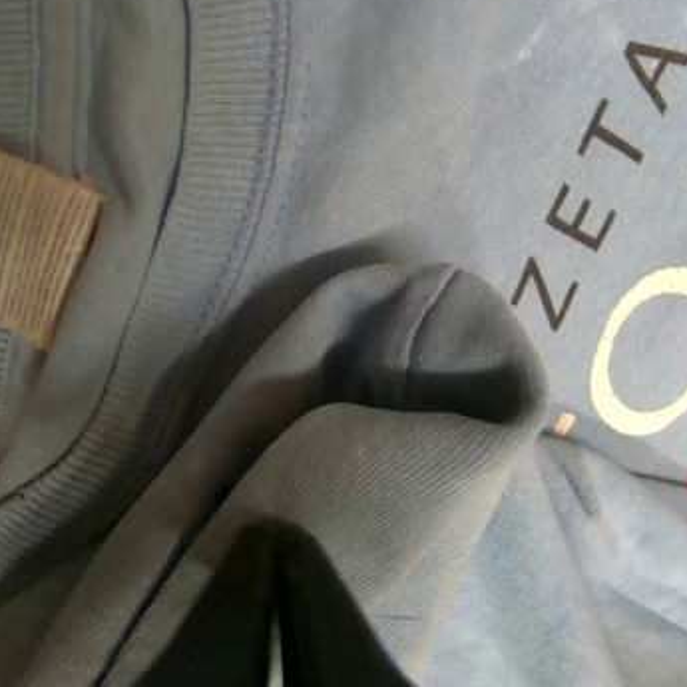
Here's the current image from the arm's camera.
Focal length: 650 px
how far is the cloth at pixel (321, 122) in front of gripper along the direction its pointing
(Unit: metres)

approximately 0.052 metres

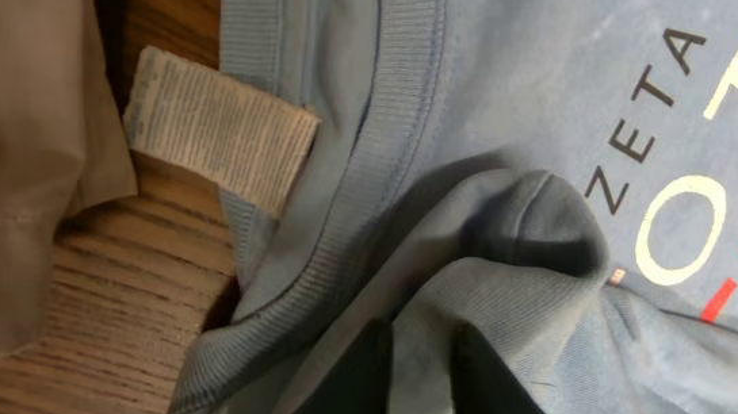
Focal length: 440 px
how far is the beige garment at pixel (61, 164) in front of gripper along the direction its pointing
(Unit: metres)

approximately 0.011 metres

